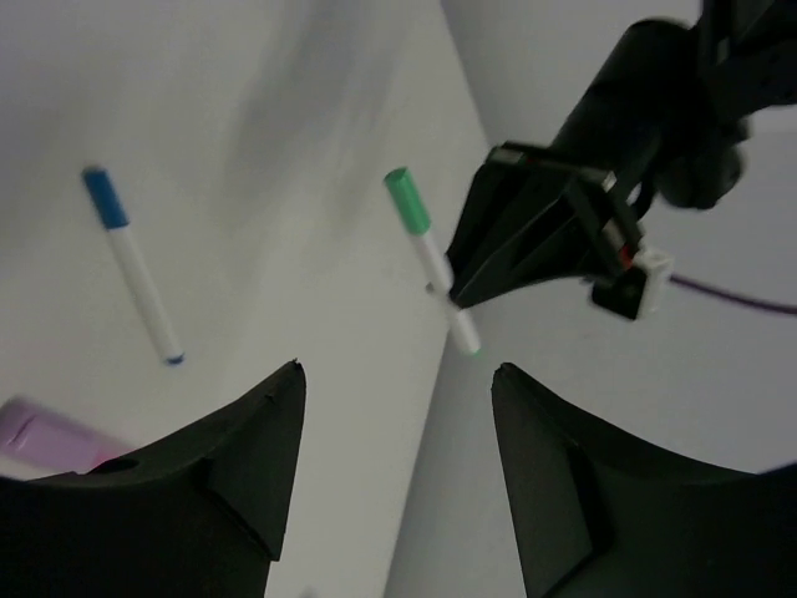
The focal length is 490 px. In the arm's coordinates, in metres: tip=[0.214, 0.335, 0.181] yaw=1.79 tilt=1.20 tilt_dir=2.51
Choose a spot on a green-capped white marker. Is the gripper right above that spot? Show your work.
Green-capped white marker: at (407, 202)
Spot straight below the gripper: (33, 315)
Gap right in the image ~ 0.072 m
Gap up in the image ~ 0.054 m
Image right, in the arm's axes = (cos(yaw), sin(yaw)) = (cos(1.79), sin(1.79)) = (-0.217, 0.976)
Image up, in the arm's axes = (-sin(yaw), cos(yaw)) = (-0.976, -0.217)
Move = gap right * image right + gap up * image up = 0.072 * (-0.217, 0.976) + 0.054 * (-0.976, -0.217) = (-0.068, 0.059) m
Goal = tip + move = (0.214, 0.335) + (-0.068, 0.059) = (0.146, 0.394) m
Distance to move = sqrt((-0.068)**2 + 0.059**2) = 0.090 m
Lined up (within 0.02 m)? 0.090 >= 0.02, so no
